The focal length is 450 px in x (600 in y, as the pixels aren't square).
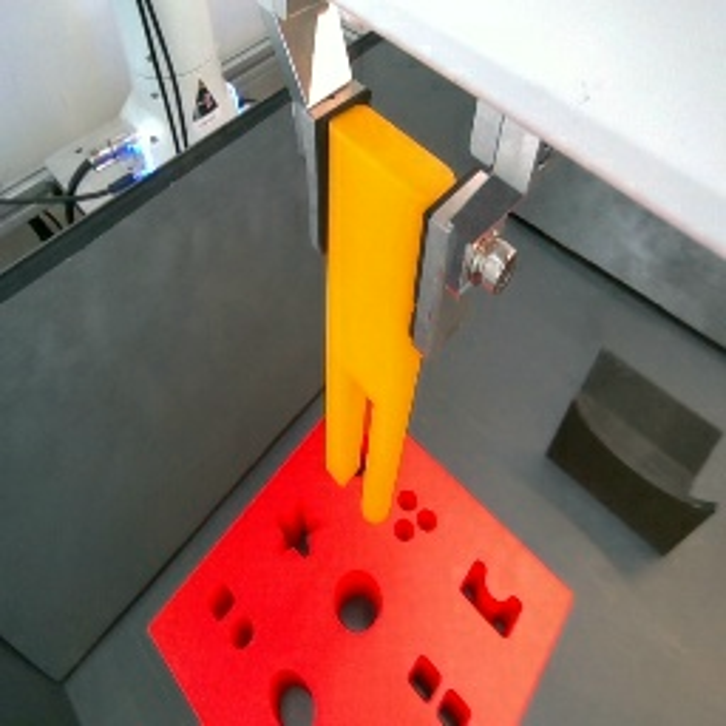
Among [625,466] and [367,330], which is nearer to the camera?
[367,330]

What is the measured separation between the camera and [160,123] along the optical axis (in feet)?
1.805

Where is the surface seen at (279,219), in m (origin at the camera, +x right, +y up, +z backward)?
(-0.077, 0.112, -0.454)

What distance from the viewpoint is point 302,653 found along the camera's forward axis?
0.320 metres

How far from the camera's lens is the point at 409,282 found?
0.431 feet

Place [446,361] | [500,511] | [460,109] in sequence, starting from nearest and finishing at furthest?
[500,511]
[446,361]
[460,109]

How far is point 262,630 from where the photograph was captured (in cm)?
32.8

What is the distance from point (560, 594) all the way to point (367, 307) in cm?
27.9

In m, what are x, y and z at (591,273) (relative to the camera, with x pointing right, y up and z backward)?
(0.305, 0.089, -0.568)

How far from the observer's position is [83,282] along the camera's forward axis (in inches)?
14.23

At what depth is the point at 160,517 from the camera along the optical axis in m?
0.393

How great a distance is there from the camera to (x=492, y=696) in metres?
0.306

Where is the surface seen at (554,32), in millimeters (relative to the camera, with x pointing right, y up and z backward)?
(33, 42, -74)

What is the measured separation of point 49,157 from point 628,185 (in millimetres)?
836

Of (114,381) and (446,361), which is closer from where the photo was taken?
(114,381)

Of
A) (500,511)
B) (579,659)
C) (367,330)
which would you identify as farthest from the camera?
(500,511)

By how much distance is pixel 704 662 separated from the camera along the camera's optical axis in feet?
1.177

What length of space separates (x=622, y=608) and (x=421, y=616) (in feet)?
0.616

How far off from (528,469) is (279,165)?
0.341 meters

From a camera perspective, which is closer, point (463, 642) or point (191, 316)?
point (463, 642)

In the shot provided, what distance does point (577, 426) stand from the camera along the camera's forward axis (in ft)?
1.321

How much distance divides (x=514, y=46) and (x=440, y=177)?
4.1cm

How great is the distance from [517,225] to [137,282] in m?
0.483
